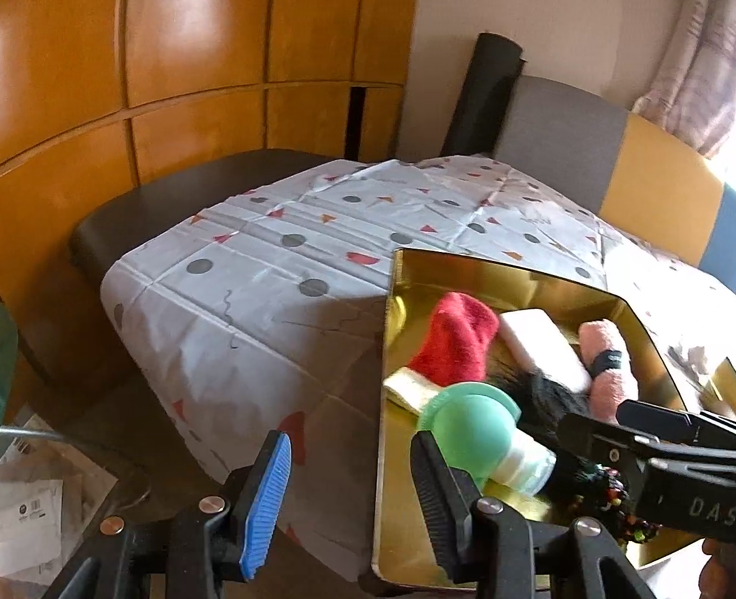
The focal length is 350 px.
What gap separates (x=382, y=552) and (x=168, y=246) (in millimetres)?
410

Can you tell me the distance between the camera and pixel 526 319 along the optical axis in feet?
0.971

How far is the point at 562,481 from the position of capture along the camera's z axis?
185 millimetres

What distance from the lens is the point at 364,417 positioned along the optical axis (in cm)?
22.8

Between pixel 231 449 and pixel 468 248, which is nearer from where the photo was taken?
pixel 231 449

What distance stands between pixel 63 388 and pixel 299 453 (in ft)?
2.516

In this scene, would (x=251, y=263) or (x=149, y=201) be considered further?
(x=149, y=201)

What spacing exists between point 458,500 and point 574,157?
1116 millimetres

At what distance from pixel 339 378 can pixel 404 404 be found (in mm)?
55

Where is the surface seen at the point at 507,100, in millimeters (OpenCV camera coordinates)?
(477, -697, 977)

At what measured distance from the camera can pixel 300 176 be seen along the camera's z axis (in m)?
0.611

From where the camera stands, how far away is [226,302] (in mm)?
310

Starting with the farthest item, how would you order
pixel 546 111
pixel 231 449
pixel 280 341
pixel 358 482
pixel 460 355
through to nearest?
1. pixel 546 111
2. pixel 280 341
3. pixel 460 355
4. pixel 231 449
5. pixel 358 482

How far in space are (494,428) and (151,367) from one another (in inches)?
11.44

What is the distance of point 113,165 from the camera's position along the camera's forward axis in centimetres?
53.0

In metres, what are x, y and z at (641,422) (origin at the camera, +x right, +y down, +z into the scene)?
(0.177, 0.069, 0.159)

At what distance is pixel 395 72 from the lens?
3.931ft

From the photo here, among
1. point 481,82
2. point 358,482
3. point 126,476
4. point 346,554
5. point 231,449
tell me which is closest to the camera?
point 346,554

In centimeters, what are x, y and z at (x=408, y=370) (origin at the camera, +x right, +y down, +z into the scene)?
(3.0, 5.3, 25.5)

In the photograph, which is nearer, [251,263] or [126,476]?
[251,263]

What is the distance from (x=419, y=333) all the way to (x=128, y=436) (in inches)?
29.96

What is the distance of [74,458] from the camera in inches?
15.14

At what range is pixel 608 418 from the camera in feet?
0.692
